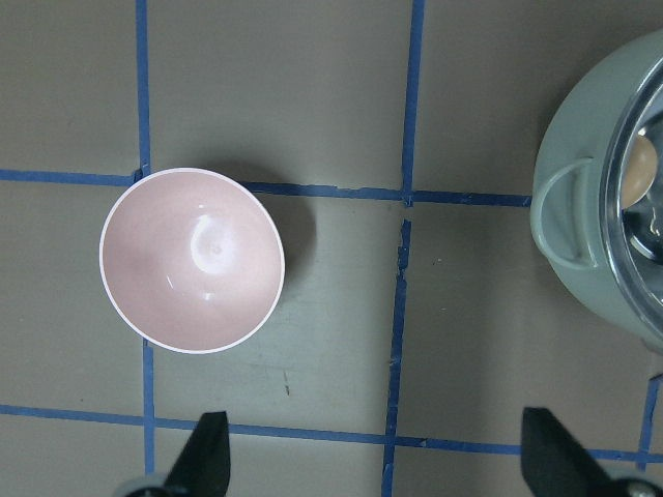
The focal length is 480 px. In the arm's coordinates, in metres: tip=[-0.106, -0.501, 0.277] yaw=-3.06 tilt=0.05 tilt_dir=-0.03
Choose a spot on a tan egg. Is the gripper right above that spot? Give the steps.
Tan egg: at (643, 161)
Going straight down, the gripper lands at: (365, 279)
Error right in the image ≈ 0.201 m
Error up in the image ≈ 0.097 m
Image right, in the arm's axes = (cos(yaw), sin(yaw)) = (cos(-3.06), sin(-3.06)) = (-0.997, -0.082)
Image up, in the arm's axes = (-sin(yaw), cos(yaw)) = (0.082, -0.997)
Move = error right × image right + error up × image up = 0.201 × (-0.997, -0.082) + 0.097 × (0.082, -0.997) = (-0.192, -0.113) m
Goal = tip + move = (-0.106, -0.501) + (-0.192, -0.113) = (-0.298, -0.614) m
Length of the move = √((-0.192)² + (-0.113)²) = 0.223 m
Lined up (within 0.02 m)? 0.223 ≥ 0.02, so no
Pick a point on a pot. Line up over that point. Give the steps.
Pot: at (599, 245)
Going straight down, the gripper lands at: (365, 279)
Error right in the image ≈ 0.146 m
Error up in the image ≈ 0.041 m
Image right, in the arm's axes = (cos(yaw), sin(yaw)) = (cos(-3.06), sin(-3.06)) = (-0.997, -0.082)
Image up, in the arm's axes = (-sin(yaw), cos(yaw)) = (0.082, -0.997)
Move = error right × image right + error up × image up = 0.146 × (-0.997, -0.082) + 0.041 × (0.082, -0.997) = (-0.142, -0.053) m
Goal = tip + move = (-0.106, -0.501) + (-0.142, -0.053) = (-0.248, -0.554) m
Length of the move = √((-0.142)² + (-0.053)²) = 0.152 m
Lined up to begin with (within 0.02 m)? 0.152 ≥ 0.02, so no
